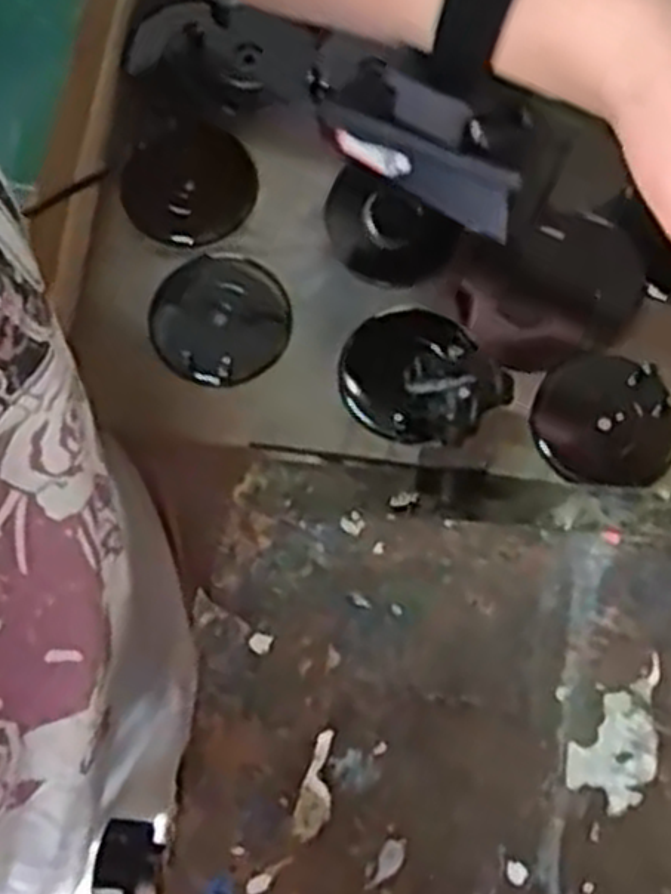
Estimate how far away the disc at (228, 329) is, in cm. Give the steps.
Opposite edges: (147, 321), (292, 321)
Physical size ~ 5.8 cm
Size in pixels = 292 - 147 = 145 px
Focal length ~ 1100 px
Depth = focal length * physical size / size in pixels = 1100 * 5.8 / 145 = 44.0 cm
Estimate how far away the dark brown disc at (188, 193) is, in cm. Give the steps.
Opposite edges: (118, 185), (259, 185)
Physical size ~ 5.9 cm
Size in pixels = 259 - 118 = 141 px
Depth = focal length * physical size / size in pixels = 1100 * 5.9 / 141 = 46.0 cm
